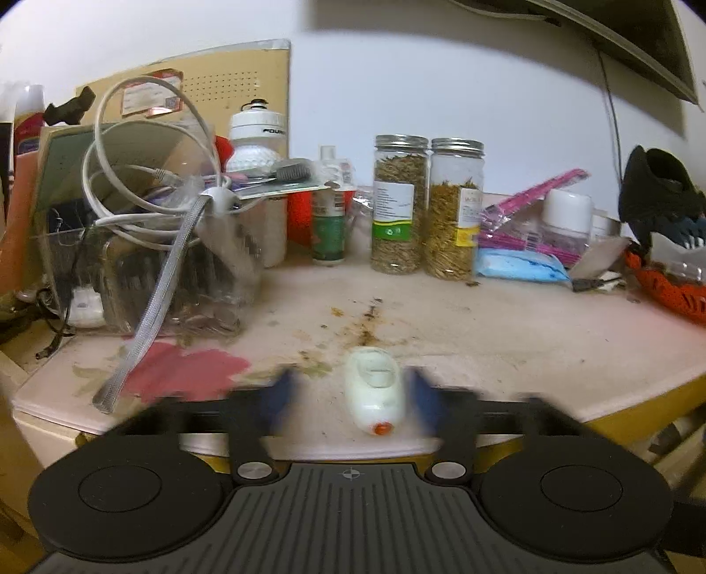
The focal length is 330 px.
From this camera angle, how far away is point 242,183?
276mm

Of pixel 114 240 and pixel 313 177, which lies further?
pixel 313 177

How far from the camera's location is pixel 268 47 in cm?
38.6

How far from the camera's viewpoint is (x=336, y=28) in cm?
39.0

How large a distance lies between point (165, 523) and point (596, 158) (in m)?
0.755

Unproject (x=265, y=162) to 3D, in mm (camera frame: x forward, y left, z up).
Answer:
(330, 92, 149)

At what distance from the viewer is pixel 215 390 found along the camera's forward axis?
164mm

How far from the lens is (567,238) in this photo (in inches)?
15.51

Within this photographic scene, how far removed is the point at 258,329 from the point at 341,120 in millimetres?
373

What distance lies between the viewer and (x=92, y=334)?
8.12 inches

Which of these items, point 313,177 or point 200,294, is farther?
point 313,177

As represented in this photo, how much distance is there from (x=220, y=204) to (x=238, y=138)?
0.192 meters

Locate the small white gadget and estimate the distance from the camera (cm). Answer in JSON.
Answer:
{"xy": [375, 390], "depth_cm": 14.1}

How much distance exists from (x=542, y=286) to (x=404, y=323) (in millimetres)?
201

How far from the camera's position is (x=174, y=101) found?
379 mm

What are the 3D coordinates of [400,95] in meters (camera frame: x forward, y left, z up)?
(0.439, -0.079, 0.318)

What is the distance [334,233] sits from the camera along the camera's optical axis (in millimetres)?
376

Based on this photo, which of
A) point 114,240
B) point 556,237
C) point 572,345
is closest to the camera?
point 114,240
